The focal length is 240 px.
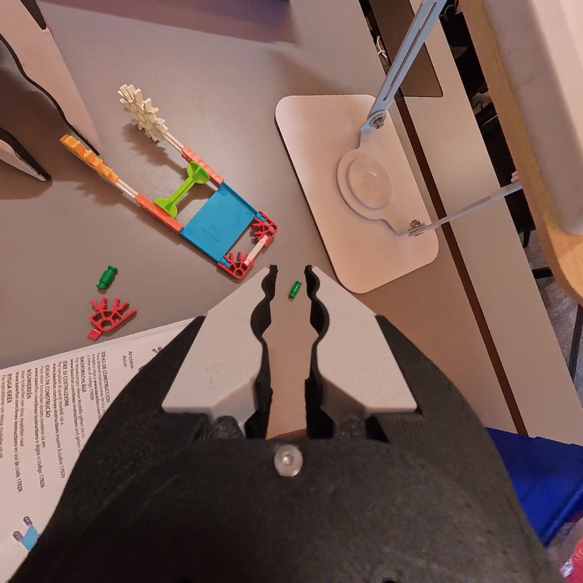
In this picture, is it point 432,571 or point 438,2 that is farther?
point 438,2

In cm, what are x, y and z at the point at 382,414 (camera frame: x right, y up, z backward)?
(2.3, -3.1, -6.2)

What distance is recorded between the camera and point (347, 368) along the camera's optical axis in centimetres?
7.3

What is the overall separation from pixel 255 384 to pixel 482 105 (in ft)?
7.975

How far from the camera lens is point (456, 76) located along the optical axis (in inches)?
15.88

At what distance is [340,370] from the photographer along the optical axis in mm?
73

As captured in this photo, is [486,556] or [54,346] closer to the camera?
[486,556]

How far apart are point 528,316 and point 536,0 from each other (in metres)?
0.415

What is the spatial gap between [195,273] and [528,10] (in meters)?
0.237

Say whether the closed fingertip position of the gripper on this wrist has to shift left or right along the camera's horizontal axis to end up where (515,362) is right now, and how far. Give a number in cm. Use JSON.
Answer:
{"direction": "right", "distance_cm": 32.2}

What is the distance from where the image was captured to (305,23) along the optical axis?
0.292m

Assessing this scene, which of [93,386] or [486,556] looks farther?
[93,386]

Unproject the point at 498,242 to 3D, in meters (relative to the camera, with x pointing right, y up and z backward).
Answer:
(0.321, 0.076, -0.380)

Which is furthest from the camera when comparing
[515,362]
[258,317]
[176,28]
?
[515,362]

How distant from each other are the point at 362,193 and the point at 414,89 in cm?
22.3

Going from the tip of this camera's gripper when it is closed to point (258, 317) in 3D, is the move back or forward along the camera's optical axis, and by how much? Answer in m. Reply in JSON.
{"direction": "back", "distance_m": 0.055}

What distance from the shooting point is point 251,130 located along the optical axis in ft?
0.801

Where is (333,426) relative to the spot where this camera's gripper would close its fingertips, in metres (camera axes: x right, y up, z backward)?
(0.038, -0.139, -0.073)

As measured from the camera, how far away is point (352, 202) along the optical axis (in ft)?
0.886

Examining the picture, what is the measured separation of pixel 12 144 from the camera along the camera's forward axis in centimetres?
14.9

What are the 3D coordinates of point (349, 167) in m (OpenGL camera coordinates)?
(0.065, 0.139, -0.274)

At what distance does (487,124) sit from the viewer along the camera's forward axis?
1.020 m

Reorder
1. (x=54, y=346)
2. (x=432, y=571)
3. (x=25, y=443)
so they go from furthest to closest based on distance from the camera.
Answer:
(x=54, y=346)
(x=25, y=443)
(x=432, y=571)

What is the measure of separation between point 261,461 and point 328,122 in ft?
1.072

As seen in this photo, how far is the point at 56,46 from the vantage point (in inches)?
5.39

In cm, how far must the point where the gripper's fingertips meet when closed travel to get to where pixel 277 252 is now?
8.8

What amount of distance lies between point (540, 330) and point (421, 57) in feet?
1.519
